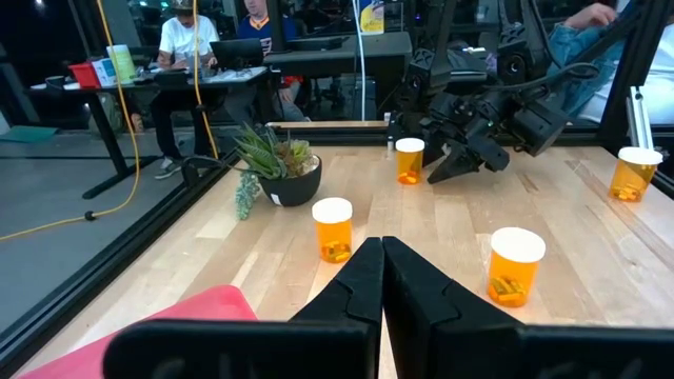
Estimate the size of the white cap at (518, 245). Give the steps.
Actual size: about 4.5 cm
Endpoints: (491, 245), (544, 245)
Size in pixels = 544 - 491 = 53 px
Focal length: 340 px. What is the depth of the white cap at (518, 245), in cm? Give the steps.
Distance = focal length * actual size / size in pixels = 340 * 4.5 / 53 = 28.9 cm
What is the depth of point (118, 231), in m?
1.962
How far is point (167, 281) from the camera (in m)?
0.391
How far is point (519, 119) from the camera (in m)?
0.526
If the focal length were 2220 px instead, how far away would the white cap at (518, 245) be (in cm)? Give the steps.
Distance = focal length * actual size / size in pixels = 2220 * 4.5 / 53 = 188.5 cm
